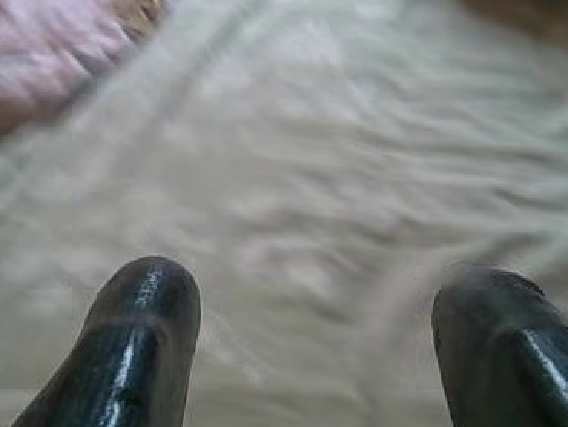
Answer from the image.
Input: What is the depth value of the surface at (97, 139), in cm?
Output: about 53.6 cm
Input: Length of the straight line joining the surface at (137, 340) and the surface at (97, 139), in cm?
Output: about 49.4 cm
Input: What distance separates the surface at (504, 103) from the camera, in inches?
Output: about 22.6 in
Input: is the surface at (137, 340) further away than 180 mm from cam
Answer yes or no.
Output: no
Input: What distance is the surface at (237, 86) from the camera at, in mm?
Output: about 597 mm
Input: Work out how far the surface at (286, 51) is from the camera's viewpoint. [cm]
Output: about 64.3 cm
